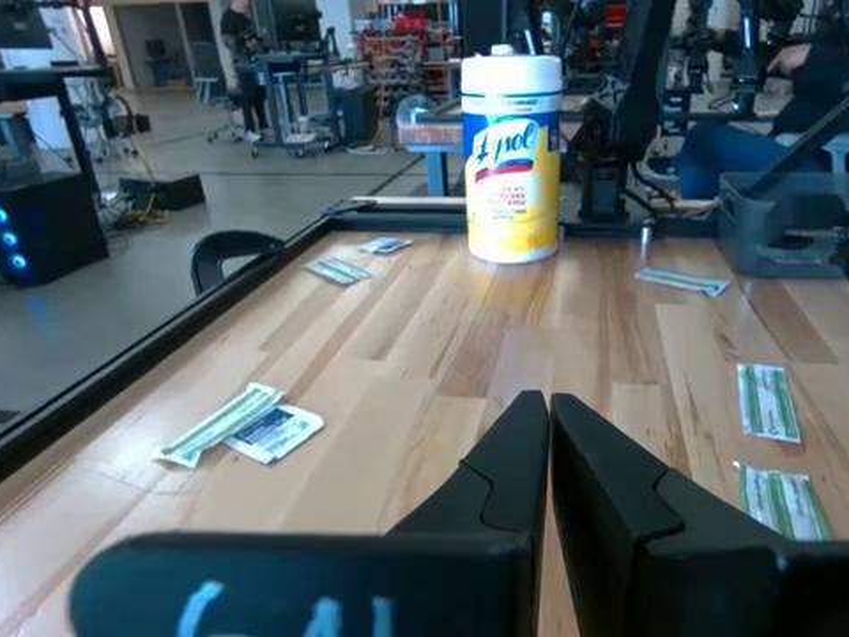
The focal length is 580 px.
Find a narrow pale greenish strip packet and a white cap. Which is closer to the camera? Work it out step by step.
Narrow pale greenish strip packet: at (779, 498), depth ≈ 31.5 cm
White cap: at (504, 73), depth ≈ 56.1 cm
Depths: 31.5 < 56.1
Answer: narrow pale greenish strip packet
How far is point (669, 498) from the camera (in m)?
0.066
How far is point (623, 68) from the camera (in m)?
0.632
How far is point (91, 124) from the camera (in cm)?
353.2
